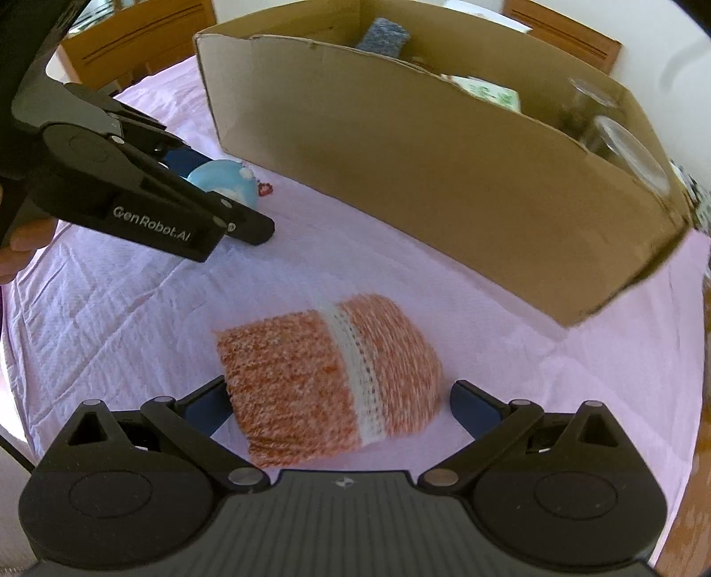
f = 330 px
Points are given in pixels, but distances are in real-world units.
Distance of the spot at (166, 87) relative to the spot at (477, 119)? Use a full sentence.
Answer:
The distance of the spot at (477, 119) from the spot at (166, 87) is about 512 millimeters.
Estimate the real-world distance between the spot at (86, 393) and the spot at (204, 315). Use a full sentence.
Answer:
The 3D distance between the spot at (86, 393) and the spot at (204, 315) comes to 111 millimeters.
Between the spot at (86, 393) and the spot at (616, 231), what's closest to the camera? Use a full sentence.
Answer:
Between the spot at (616, 231) and the spot at (86, 393), the nearer to the camera turns out to be the spot at (616, 231).
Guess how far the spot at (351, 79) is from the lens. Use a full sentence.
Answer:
The camera is separated from the spot at (351, 79) by 148 millimeters.
